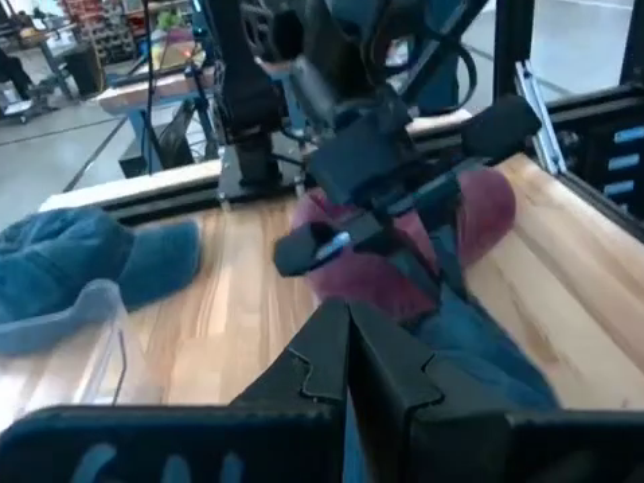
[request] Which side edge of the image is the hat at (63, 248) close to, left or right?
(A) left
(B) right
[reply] (A)
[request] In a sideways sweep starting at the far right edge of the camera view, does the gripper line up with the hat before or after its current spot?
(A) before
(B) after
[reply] (B)
